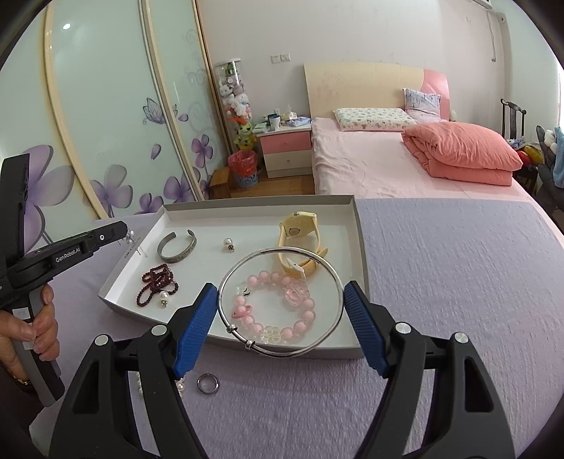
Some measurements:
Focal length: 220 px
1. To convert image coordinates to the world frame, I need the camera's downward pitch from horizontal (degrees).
40
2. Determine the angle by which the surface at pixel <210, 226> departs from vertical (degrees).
83
